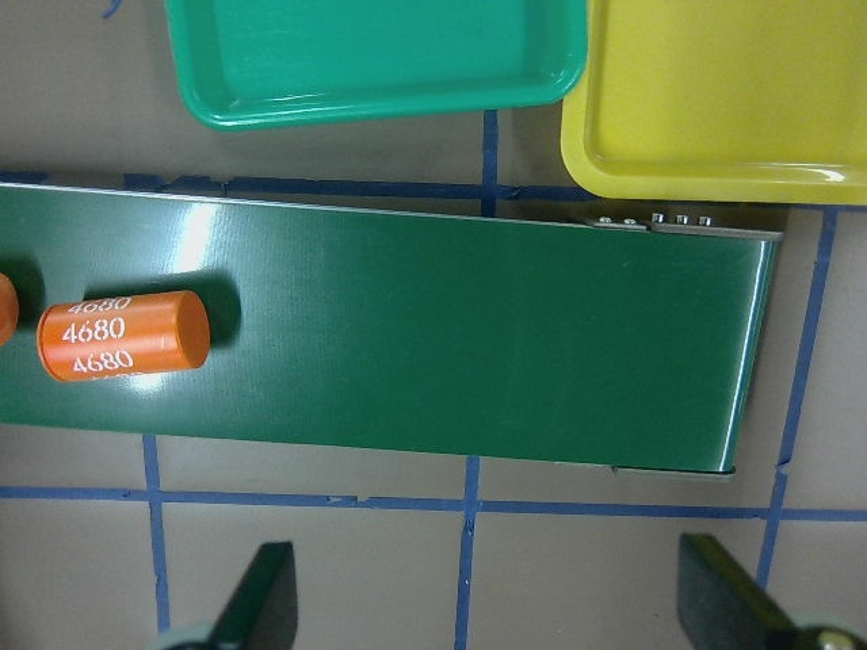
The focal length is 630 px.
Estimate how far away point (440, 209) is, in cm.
43.3
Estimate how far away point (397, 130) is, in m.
0.421
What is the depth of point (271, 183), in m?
0.430
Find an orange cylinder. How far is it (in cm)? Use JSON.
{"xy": [157, 332], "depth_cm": 35.4}
